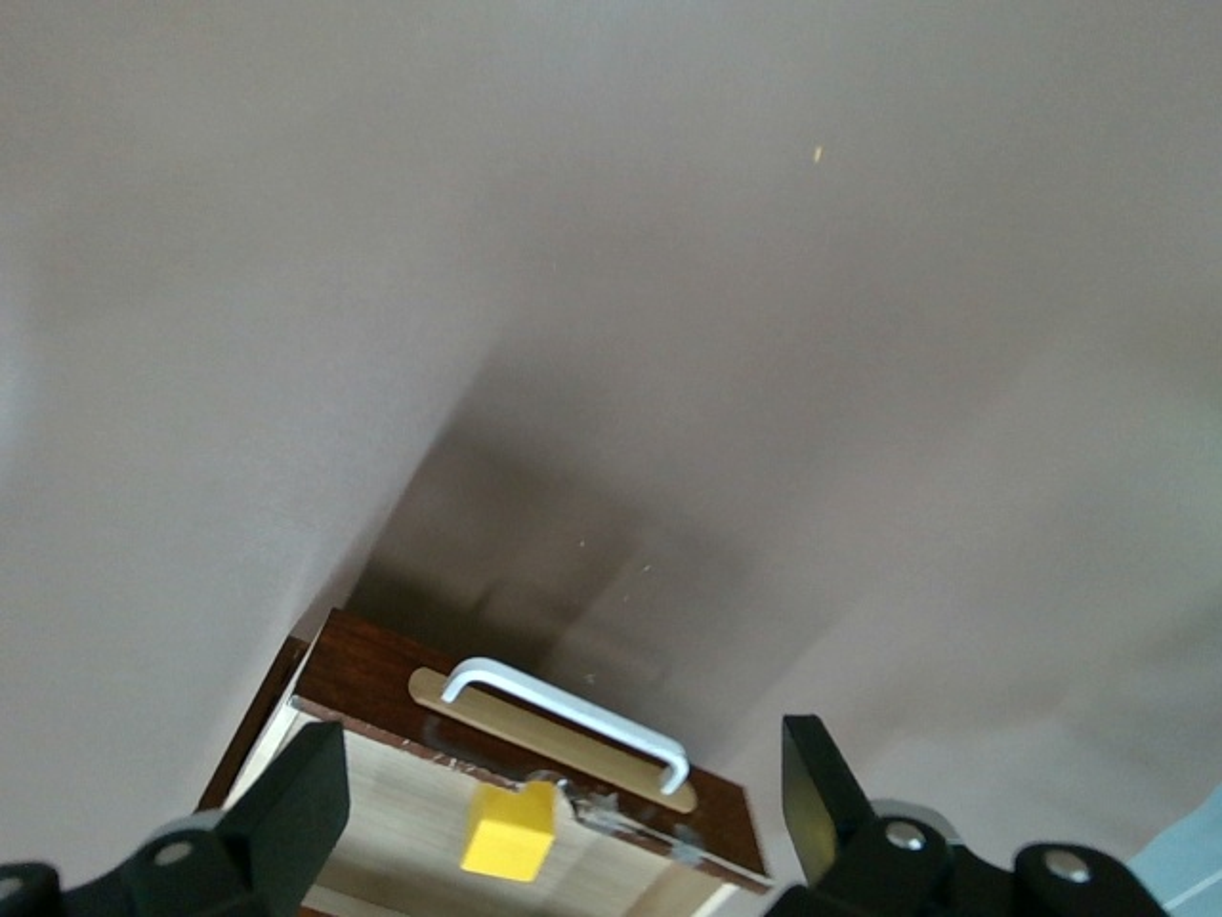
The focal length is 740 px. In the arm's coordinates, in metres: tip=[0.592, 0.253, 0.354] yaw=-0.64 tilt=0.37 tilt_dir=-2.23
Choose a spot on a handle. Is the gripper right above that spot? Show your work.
Handle: pixel (482, 669)
Going straight down, the gripper lands at: (595, 297)
Offset right in the image ≈ -0.068 m
Offset up in the image ≈ -0.184 m
Image right, in the arm's axes = (cos(yaw), sin(yaw)) = (cos(-0.64), sin(-0.64)) = (0.802, -0.597)
Image up, in the arm's axes = (-sin(yaw), cos(yaw)) = (0.597, 0.802)
Move = offset right × image right + offset up × image up = -0.068 × (0.802, -0.597) + (-0.184) × (0.597, 0.802) = (-0.164, -0.107) m
Target = tip + move = (0.592, 0.253) + (-0.164, -0.107) = (0.428, 0.146) m
Distance to move = √((-0.164)² + (-0.107)²) = 0.196 m
Lined up (within 0.02 m)? 0.196 ≥ 0.02, so no
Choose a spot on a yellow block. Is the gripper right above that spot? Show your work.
Yellow block: pixel (510, 826)
Going straight down, the gripper lands at: (595, 297)
Offset right in the image ≈ -0.056 m
Offset up in the image ≈ -0.290 m
Image right, in the arm's axes = (cos(yaw), sin(yaw)) = (cos(-0.64), sin(-0.64)) = (0.802, -0.597)
Image up, in the arm's axes = (-sin(yaw), cos(yaw)) = (0.597, 0.802)
Move = offset right × image right + offset up × image up = -0.056 × (0.802, -0.597) + (-0.290) × (0.597, 0.802) = (-0.218, -0.199) m
Target = tip + move = (0.592, 0.253) + (-0.218, -0.199) = (0.374, 0.054) m
Distance to move = √((-0.218)² + (-0.199)²) = 0.295 m
Lined up (within 0.02 m)? 0.295 ≥ 0.02, so no
